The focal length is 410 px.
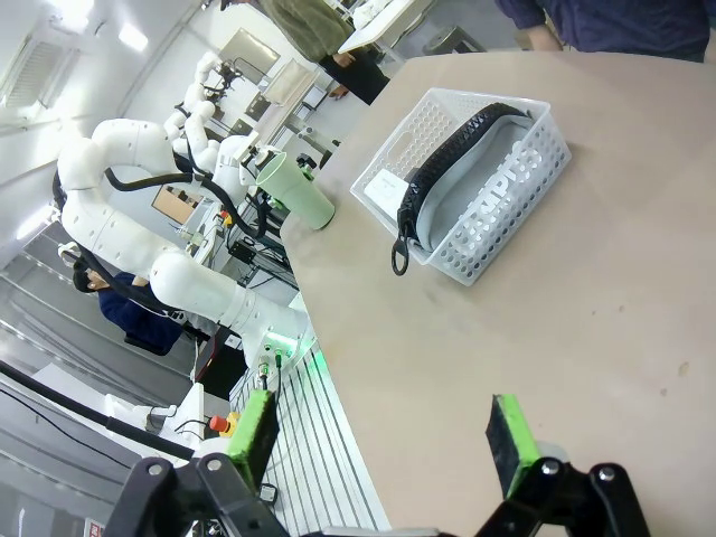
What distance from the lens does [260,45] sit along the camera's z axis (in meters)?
3.718

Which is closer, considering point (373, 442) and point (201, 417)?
point (373, 442)

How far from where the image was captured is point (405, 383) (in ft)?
1.558

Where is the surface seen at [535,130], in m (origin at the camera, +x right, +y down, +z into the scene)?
(0.179, -0.148, 0.352)

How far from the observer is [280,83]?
2182mm

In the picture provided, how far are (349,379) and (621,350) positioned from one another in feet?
1.293

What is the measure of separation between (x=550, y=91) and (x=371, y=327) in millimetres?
428

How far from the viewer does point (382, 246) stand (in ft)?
2.295

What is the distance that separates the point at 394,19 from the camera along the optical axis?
148.2 cm

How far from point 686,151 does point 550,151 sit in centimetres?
14.7

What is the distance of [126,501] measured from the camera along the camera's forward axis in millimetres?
72

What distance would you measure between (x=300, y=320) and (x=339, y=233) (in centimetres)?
25.1

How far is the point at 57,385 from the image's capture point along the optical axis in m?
1.010

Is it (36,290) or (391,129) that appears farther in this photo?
(36,290)

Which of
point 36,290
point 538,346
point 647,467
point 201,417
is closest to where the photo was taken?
point 647,467

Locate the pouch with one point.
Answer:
(492, 180)

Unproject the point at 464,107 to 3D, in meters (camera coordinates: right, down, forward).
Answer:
(0.163, -0.249, 0.535)

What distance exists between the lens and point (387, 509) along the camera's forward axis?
38.3 centimetres
